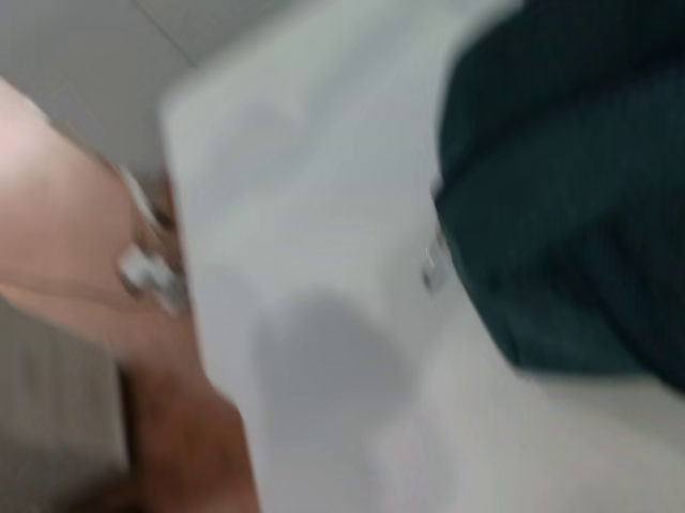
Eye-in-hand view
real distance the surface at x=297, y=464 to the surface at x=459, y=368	12.2 cm
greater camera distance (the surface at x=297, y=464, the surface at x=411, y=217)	the surface at x=411, y=217
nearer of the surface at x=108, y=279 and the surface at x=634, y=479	the surface at x=634, y=479
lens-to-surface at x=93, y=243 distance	200.4 cm
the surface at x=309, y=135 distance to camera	61.8 cm
